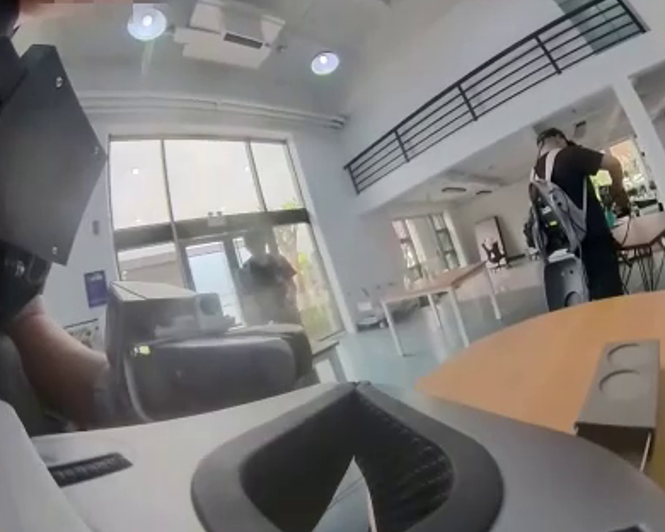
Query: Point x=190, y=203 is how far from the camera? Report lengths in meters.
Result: 4.373 meters
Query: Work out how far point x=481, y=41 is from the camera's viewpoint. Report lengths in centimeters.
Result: 322.3 centimeters
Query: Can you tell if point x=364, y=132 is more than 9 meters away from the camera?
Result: no
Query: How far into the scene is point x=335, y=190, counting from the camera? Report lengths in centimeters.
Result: 604.6 centimeters
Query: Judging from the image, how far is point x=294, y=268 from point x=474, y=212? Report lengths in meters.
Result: 6.355 meters
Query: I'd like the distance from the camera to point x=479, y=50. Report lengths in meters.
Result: 3.304 meters
